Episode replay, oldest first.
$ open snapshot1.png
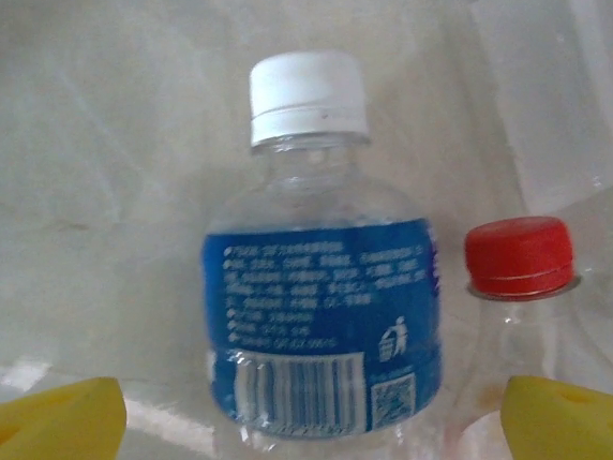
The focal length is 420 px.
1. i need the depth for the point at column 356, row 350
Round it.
Roughly 9 centimeters
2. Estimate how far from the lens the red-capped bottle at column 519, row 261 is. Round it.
Roughly 12 centimeters
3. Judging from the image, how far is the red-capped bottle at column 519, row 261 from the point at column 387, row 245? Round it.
Roughly 5 centimeters
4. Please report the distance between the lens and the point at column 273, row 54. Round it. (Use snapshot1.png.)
Roughly 14 centimeters
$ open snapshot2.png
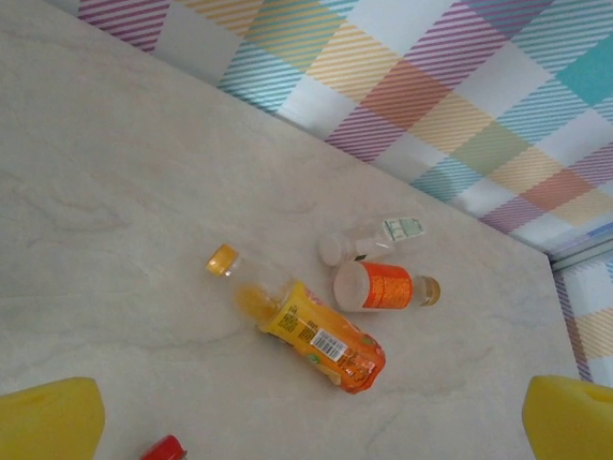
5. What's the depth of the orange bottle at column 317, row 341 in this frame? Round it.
Roughly 40 centimeters
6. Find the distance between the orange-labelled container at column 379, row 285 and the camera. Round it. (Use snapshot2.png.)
Roughly 47 centimeters
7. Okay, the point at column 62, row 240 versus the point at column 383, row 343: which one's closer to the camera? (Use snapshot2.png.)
The point at column 62, row 240
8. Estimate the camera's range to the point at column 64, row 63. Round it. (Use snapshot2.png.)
Roughly 45 centimeters
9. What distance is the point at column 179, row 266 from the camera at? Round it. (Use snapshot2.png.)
Roughly 42 centimeters
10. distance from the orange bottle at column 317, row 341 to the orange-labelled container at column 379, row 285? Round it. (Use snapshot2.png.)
Roughly 11 centimeters
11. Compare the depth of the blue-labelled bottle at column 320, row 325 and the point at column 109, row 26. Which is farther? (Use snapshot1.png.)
The point at column 109, row 26
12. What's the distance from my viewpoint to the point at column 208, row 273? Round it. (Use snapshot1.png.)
Roughly 10 centimeters
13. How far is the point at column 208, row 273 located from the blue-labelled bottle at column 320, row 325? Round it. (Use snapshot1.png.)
Roughly 3 centimeters
